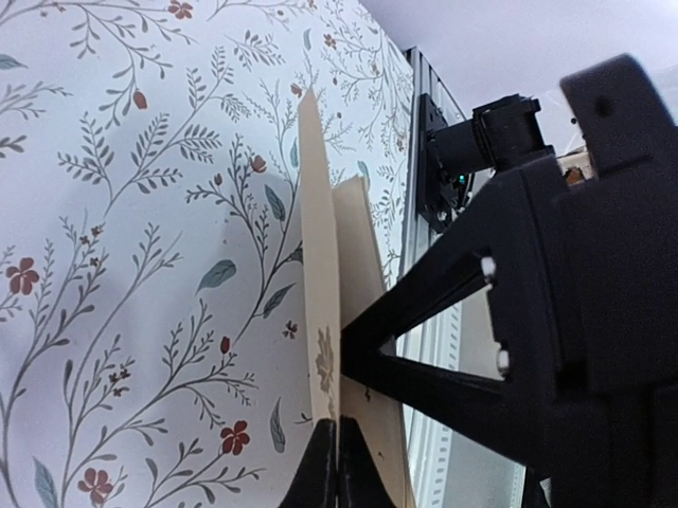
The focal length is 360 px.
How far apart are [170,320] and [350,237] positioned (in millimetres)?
89

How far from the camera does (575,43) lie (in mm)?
424

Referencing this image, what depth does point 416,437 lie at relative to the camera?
0.281 metres

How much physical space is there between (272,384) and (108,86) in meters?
0.178

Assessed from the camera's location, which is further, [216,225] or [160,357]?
[216,225]

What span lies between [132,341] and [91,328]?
19 mm

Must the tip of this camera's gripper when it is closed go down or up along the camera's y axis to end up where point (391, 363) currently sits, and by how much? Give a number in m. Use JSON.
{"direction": "up", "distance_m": 0.018}

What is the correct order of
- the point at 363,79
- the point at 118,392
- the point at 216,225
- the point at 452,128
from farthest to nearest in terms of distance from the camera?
the point at 452,128 → the point at 363,79 → the point at 216,225 → the point at 118,392

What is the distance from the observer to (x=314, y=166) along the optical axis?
0.126m

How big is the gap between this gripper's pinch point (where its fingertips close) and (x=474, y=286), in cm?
5.9

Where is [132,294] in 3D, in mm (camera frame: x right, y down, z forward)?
(-87, 20, 138)

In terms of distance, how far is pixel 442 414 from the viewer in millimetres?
82

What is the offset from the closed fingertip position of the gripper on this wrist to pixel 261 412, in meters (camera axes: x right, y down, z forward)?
(-0.040, 0.034, 0.081)

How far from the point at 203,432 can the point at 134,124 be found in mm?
152

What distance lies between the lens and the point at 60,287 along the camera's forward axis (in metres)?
0.114

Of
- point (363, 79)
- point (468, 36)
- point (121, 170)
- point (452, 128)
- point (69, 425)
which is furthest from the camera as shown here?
point (468, 36)

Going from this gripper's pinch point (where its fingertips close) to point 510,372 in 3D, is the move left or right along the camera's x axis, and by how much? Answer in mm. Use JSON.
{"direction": "right", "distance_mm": 36}

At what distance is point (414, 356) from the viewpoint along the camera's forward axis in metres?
0.301

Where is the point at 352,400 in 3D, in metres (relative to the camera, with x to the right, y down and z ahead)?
(0.006, 0.060, 0.134)

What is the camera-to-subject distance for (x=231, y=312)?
17.6 cm

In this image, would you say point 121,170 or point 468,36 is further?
point 468,36

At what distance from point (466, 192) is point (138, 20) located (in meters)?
0.430

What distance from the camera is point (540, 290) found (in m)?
0.061

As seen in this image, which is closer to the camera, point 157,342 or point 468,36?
point 157,342

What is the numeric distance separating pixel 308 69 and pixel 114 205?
0.197 meters

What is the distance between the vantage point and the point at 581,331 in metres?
0.054

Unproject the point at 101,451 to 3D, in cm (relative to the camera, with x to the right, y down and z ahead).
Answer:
(-9.5, 8.2, 10.9)
